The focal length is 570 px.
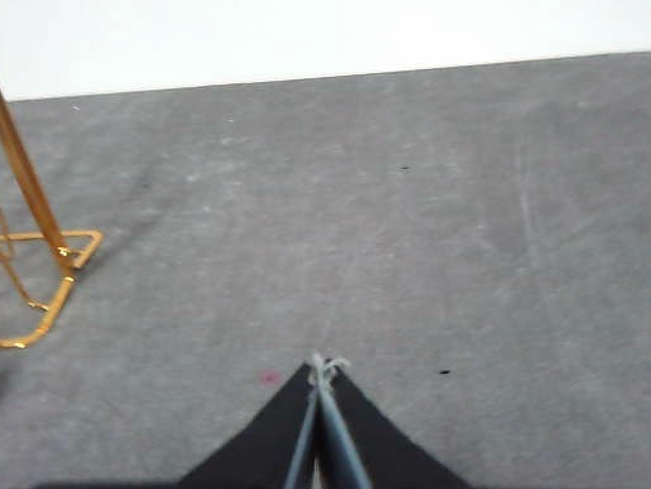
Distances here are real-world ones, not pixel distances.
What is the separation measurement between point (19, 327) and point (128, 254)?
87mm

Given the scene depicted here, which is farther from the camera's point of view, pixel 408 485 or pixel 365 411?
pixel 365 411

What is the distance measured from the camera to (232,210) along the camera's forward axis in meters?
0.453

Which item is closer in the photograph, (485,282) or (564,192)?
(485,282)

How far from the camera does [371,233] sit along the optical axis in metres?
0.406

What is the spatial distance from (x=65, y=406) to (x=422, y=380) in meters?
0.179

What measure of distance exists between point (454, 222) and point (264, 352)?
0.177m

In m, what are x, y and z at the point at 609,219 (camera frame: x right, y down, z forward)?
(0.193, -0.017, 0.396)

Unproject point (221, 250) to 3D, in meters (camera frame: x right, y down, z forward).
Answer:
(-0.073, 0.004, 0.403)

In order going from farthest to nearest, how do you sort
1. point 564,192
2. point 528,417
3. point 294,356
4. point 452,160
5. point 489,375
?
1. point 452,160
2. point 564,192
3. point 294,356
4. point 489,375
5. point 528,417

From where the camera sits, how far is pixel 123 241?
0.425 meters

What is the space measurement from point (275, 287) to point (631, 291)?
0.208 meters

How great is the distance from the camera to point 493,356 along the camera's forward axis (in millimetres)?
295

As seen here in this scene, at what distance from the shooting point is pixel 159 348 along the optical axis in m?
0.320

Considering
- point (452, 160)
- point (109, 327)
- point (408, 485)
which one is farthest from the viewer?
point (452, 160)

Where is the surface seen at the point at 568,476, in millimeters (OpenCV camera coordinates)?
(99, 95, 234)

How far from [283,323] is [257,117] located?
35.1cm

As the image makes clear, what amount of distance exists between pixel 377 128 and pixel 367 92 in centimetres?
10.8

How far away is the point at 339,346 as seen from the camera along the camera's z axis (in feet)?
1.017

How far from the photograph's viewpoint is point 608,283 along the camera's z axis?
0.338m

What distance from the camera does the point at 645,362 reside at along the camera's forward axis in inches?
11.15

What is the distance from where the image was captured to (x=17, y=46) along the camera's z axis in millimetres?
714

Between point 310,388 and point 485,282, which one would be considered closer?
point 310,388
